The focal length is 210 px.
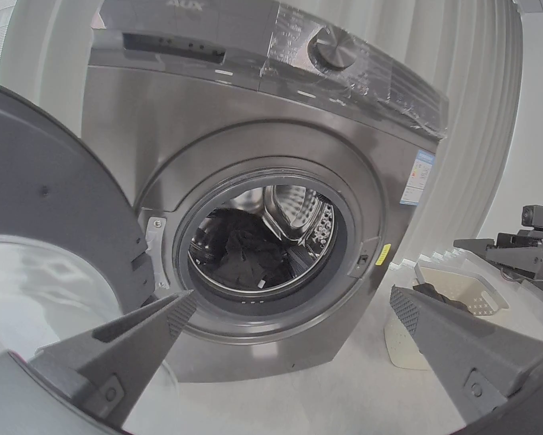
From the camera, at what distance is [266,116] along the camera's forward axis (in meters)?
0.232

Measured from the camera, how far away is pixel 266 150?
0.259 m

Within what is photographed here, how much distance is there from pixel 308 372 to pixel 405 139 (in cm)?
71.4

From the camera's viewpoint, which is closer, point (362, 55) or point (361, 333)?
point (362, 55)

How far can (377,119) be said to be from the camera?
259 mm

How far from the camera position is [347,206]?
0.330 m

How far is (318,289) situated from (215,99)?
0.395 m

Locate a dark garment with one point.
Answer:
(433, 294)

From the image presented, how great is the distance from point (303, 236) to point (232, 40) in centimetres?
62.7

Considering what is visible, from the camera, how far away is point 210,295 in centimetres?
39.3

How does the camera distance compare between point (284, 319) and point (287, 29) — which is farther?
point (284, 319)

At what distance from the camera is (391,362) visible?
630 millimetres

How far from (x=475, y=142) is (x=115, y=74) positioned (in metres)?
1.815

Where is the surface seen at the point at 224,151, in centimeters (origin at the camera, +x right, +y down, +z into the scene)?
(-5.9, -8.1, 24.7)

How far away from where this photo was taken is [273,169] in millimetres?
272

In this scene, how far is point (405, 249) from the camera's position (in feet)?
3.975

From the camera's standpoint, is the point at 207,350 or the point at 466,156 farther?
the point at 466,156

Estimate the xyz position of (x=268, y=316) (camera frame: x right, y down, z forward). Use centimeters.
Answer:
(-0.8, 20.7, 41.9)
